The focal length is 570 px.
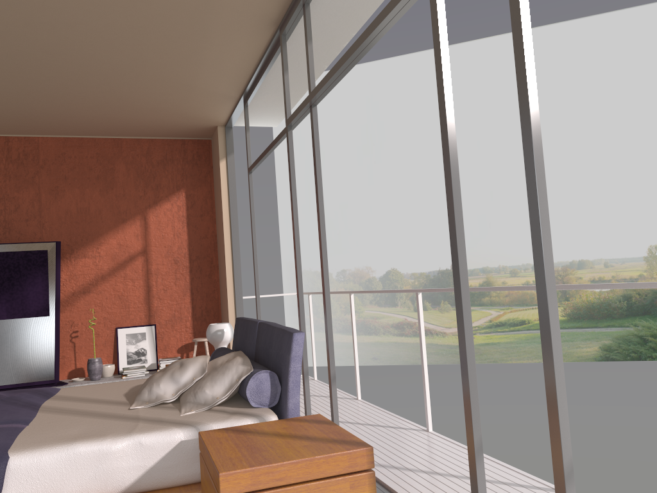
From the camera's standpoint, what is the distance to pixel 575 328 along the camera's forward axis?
2088 cm

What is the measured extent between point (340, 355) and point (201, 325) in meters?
17.4

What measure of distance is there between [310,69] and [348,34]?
0.94m

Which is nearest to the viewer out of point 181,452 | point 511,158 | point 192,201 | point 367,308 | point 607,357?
point 181,452

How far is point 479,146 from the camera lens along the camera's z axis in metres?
22.3

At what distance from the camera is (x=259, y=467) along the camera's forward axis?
1941 mm

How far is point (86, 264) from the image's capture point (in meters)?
6.79

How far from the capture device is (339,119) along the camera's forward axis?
24453 mm

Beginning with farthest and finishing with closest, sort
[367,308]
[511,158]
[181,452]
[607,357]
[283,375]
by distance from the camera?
[367,308], [511,158], [607,357], [283,375], [181,452]

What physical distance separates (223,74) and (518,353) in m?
19.1

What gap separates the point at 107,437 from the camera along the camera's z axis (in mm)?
2490

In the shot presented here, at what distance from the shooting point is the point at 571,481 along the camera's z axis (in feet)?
5.62

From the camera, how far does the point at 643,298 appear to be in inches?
793

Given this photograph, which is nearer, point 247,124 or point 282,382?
point 282,382

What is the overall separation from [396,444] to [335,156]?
69.9ft

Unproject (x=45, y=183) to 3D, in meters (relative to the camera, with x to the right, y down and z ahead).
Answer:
(-3.34, -0.75, 6.73)

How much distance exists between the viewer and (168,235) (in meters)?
7.13

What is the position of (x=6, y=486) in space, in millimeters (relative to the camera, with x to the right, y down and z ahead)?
(-1309, 978, 2315)

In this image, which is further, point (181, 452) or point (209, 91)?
point (209, 91)

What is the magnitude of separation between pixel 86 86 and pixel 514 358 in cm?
1961

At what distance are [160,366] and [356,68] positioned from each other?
66.1ft

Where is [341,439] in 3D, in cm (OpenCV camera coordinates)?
(5, 75, 220)

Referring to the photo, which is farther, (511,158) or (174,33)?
(511,158)
